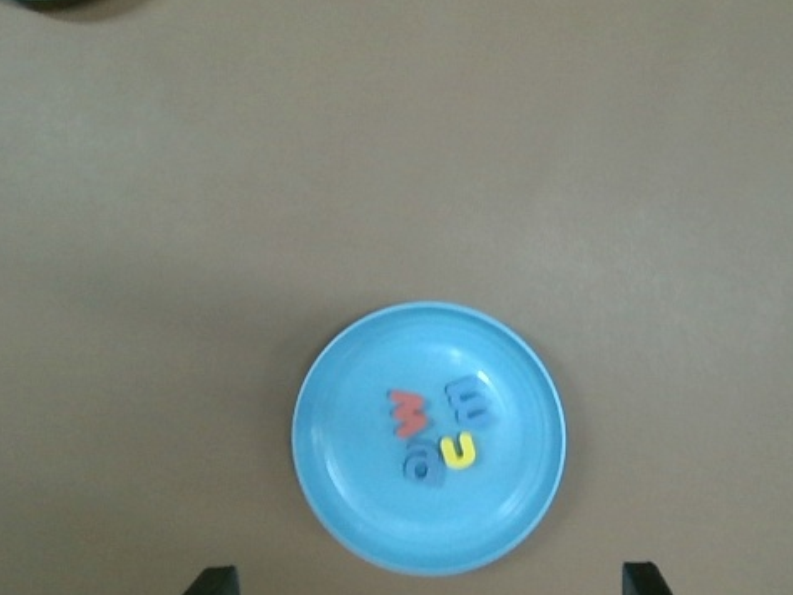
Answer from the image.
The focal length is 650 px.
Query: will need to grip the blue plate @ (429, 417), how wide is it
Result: Approximately 19.5 cm.
